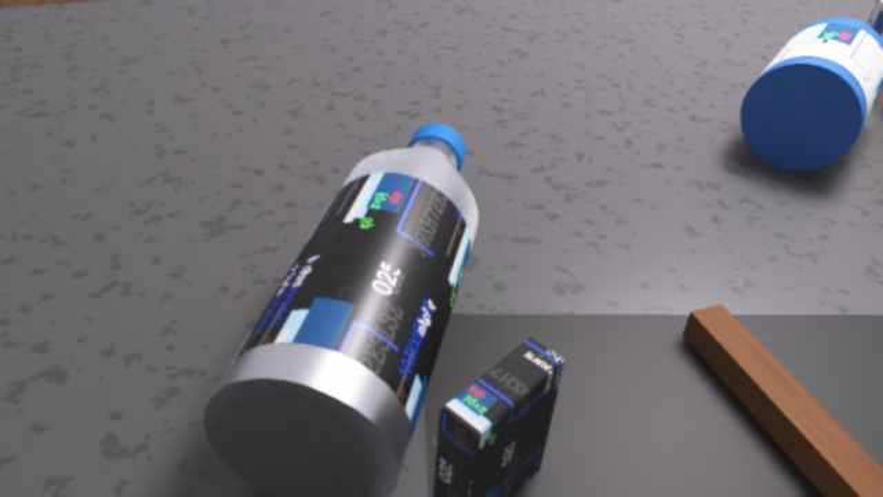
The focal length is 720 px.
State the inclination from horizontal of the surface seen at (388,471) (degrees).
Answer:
90
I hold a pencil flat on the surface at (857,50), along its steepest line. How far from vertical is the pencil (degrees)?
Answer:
67
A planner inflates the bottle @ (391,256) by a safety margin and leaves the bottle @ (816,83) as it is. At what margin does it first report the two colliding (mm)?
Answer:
189
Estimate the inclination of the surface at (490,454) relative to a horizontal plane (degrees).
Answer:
90
